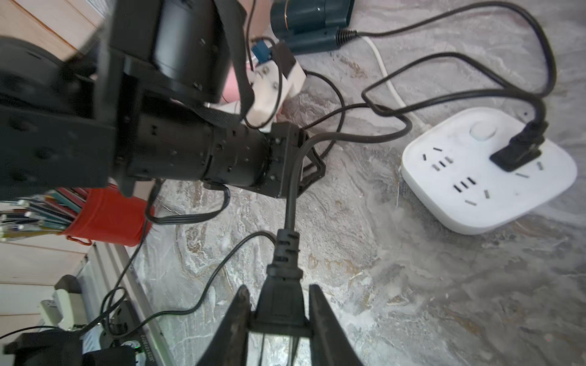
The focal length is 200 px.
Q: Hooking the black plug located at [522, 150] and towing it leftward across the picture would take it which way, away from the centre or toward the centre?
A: toward the centre
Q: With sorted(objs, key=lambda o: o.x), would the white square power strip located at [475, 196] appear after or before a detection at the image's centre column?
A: after
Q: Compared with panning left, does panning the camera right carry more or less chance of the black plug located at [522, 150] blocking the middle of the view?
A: more
